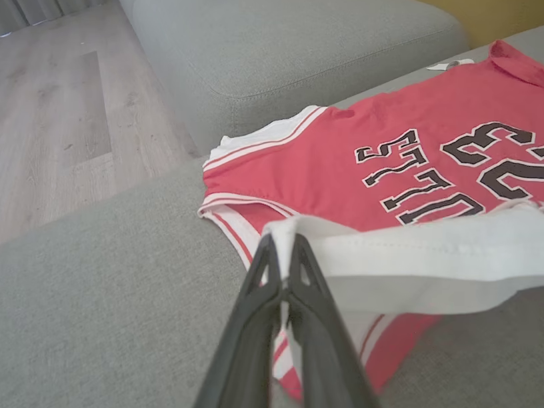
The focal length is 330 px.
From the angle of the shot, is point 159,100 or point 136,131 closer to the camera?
point 136,131

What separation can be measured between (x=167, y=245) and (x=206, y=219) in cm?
3.9

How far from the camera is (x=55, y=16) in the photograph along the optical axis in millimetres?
2884

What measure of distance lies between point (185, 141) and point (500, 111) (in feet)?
3.080

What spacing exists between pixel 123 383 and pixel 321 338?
0.183 metres

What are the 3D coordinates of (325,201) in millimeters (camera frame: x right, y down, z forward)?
(44, -2, 267)

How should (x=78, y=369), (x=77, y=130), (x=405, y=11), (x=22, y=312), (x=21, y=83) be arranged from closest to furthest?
(x=78, y=369) < (x=22, y=312) < (x=405, y=11) < (x=77, y=130) < (x=21, y=83)

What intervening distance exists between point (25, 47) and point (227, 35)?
8.207 ft

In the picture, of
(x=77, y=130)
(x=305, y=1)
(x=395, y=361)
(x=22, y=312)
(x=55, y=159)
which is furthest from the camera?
(x=77, y=130)

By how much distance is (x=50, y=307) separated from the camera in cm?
25.1

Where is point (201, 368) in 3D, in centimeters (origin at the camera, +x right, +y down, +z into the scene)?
(-4.3, 9.9, 19.3)

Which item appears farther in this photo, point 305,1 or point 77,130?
point 77,130

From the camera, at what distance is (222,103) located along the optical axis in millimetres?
562

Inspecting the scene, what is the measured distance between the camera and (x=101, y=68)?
1.740m

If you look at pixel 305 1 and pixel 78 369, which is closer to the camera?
pixel 78 369

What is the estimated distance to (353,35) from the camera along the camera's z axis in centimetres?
60.2

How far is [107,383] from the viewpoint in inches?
7.79

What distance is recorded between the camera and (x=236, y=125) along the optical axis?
555mm

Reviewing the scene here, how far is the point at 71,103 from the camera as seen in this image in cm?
147.1

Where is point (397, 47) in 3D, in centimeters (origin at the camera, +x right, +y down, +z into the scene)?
(23.1, -28.8, 59.5)

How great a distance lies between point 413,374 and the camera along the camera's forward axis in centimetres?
17.1

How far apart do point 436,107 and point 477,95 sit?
50mm

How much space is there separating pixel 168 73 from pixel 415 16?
56.8 centimetres
